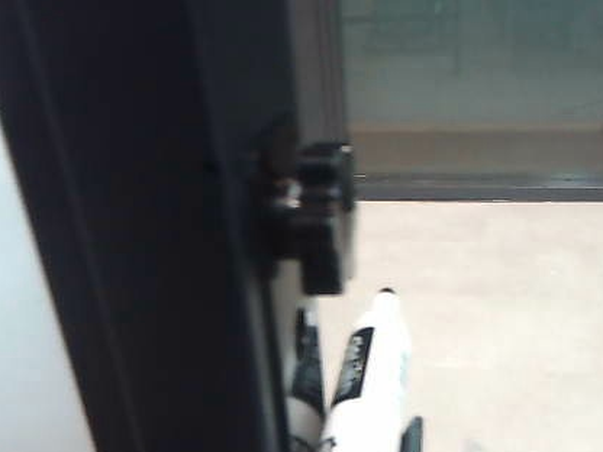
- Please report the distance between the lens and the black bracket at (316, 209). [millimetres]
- About 88 mm.
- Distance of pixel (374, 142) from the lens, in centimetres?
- About 221.9 cm.
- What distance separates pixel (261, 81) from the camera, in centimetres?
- About 8.9 cm.
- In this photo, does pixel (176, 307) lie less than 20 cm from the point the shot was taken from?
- Yes.
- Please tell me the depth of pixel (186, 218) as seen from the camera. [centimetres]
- About 8.0 cm.
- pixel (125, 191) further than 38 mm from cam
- Yes.
